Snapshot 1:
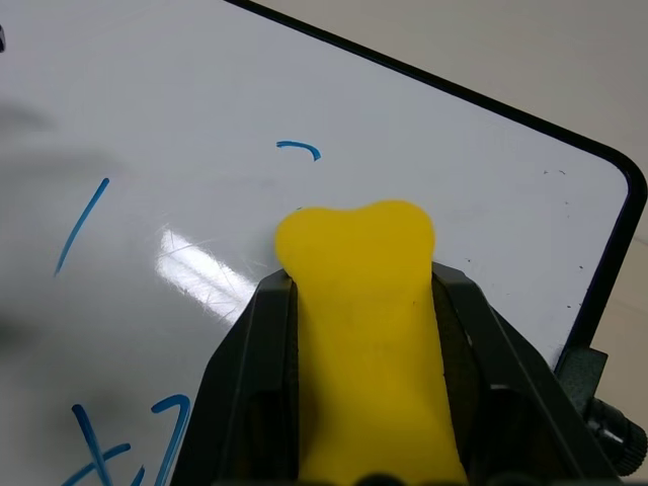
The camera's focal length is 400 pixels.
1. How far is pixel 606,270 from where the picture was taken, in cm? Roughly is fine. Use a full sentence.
Measured from the camera, pixel 606,270 is 11 cm away.
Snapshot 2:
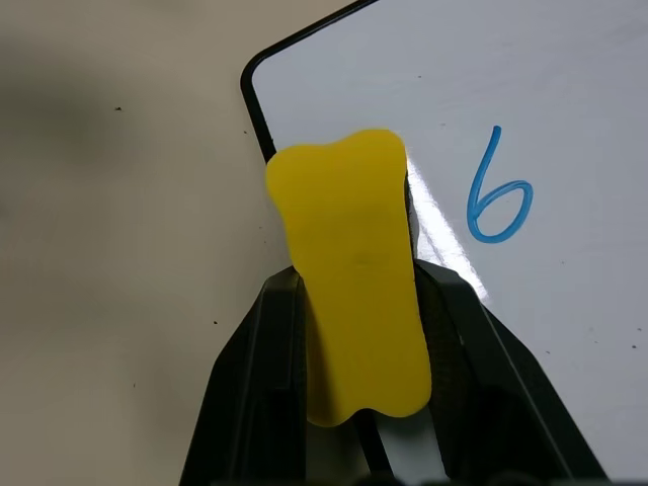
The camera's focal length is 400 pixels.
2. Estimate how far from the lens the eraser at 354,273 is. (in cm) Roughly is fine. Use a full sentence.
The range from the camera to the eraser at 354,273 is 9 cm.
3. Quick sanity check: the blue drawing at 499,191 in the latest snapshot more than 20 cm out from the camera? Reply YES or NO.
NO
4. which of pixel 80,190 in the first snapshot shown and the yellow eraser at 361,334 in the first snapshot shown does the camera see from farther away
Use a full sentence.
As for pixel 80,190 in the first snapshot shown and the yellow eraser at 361,334 in the first snapshot shown, the farther away is pixel 80,190 in the first snapshot shown.
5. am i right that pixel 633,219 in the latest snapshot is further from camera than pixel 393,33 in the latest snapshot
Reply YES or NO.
NO
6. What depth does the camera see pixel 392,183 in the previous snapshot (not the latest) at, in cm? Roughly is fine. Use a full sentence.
Relative to the camera, pixel 392,183 in the previous snapshot (not the latest) sits at a depth of 12 cm.
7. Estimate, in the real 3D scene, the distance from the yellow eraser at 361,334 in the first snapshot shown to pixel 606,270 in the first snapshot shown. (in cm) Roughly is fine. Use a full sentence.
As the crow flies, the yellow eraser at 361,334 in the first snapshot shown to pixel 606,270 in the first snapshot shown is 8 cm.
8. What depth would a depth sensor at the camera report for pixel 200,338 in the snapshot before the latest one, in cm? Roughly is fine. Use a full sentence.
Along the camera's viewing axis, pixel 200,338 in the snapshot before the latest one is 11 cm out.
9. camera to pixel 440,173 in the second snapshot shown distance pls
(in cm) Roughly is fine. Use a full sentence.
Pixel 440,173 in the second snapshot shown sits 11 cm from the camera.
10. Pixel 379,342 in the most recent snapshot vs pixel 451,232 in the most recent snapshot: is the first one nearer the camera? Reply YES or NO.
YES
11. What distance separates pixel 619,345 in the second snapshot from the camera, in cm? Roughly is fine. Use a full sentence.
Pixel 619,345 in the second snapshot has a depth from the camera of 9 cm.
